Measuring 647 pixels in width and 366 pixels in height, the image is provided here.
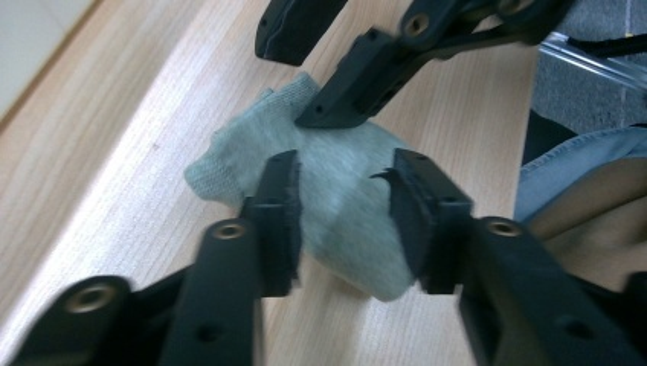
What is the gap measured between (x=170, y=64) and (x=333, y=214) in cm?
11.3

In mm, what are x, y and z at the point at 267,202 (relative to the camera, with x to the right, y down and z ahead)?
(-13, 4, 75)

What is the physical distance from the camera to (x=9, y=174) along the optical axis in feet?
0.431

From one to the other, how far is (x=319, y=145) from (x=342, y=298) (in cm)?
6.5

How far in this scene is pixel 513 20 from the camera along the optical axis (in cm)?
8.9

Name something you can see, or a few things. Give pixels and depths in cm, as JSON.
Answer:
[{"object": "worktop", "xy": [98, 176], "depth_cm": 13.5}, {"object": "grey-green cloth", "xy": [336, 199], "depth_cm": 10.1}]

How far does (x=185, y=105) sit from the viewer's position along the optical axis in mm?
149

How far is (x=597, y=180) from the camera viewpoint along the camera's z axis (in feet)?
0.738

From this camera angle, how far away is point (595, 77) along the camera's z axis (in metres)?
1.024

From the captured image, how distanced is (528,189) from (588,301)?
199mm

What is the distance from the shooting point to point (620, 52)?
0.971m

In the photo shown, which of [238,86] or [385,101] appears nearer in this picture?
[385,101]

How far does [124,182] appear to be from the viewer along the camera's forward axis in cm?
13.6

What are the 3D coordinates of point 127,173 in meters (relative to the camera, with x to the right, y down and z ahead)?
(-0.082, -0.004, 0.137)

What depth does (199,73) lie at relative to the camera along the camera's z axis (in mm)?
155

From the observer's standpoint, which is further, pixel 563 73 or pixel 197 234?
pixel 563 73

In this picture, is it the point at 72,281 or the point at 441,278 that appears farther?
the point at 72,281

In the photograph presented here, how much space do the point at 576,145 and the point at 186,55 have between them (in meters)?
0.265
